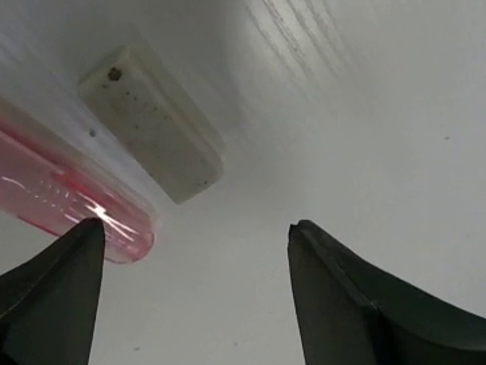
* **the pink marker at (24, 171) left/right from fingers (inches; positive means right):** -2.2
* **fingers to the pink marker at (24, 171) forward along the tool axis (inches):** 1.1
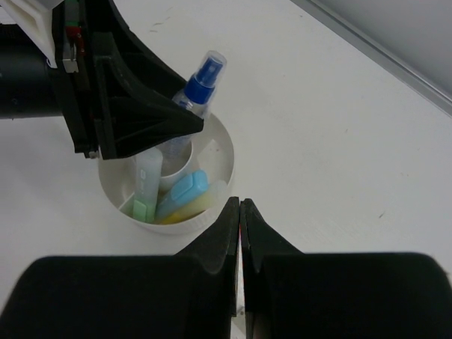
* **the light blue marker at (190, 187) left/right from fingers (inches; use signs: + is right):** -1.8
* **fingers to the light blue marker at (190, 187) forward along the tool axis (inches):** 3.2
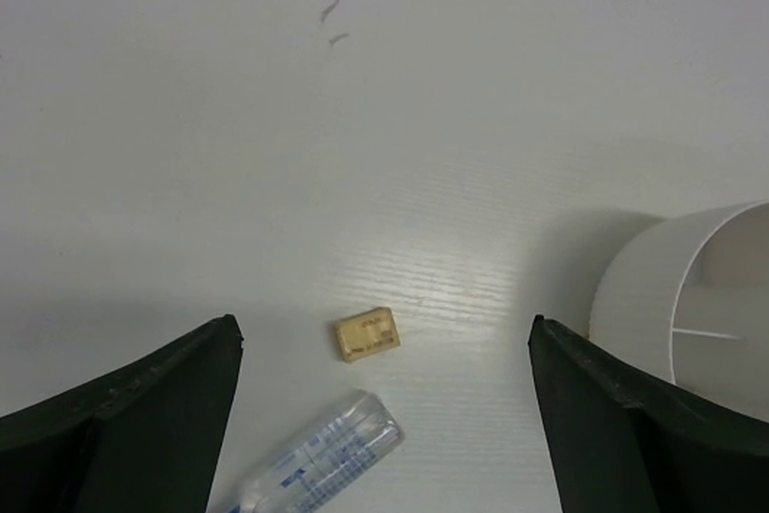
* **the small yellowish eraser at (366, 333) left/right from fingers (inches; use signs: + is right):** -0.6
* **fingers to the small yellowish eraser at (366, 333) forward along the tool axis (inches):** 3.6
